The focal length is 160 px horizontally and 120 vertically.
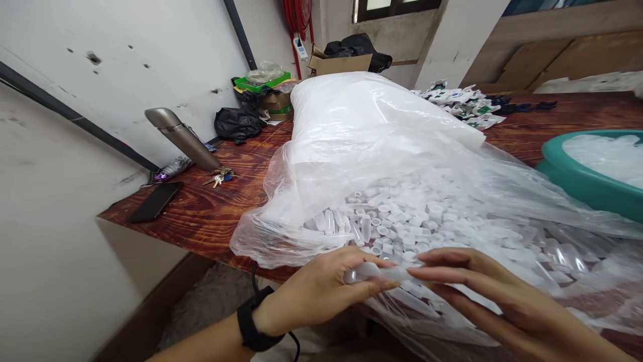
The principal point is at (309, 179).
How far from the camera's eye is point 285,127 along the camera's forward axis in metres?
0.78

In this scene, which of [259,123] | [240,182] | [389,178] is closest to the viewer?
[389,178]

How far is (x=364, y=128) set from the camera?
1.248ft

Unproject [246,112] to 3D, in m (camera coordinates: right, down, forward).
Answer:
(-0.279, -0.392, 0.700)

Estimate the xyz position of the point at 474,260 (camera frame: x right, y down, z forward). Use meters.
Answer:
(0.163, 0.106, 0.156)

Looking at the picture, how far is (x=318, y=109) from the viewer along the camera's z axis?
1.437 ft

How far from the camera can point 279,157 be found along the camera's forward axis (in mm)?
364

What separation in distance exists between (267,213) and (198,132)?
0.62 m

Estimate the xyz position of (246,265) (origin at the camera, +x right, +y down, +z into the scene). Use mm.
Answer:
(-119, 213, 298)

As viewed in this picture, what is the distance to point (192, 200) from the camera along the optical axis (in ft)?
1.49

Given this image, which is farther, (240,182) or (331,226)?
(240,182)

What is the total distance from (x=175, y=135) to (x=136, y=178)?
271 mm

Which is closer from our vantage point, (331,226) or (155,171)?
(331,226)

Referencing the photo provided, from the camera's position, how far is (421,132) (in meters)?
0.30

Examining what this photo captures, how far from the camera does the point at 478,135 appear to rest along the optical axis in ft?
1.05

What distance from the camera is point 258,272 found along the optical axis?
11.15 inches

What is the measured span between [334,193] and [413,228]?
165 millimetres

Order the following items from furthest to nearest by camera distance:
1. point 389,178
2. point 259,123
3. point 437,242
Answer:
point 259,123 > point 389,178 > point 437,242

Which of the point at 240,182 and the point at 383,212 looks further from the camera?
the point at 240,182

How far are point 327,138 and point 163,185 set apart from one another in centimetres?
58.1

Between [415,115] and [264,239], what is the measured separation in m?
0.47

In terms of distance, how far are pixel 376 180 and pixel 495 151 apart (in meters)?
0.26

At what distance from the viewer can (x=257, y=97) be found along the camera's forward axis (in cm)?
71.4
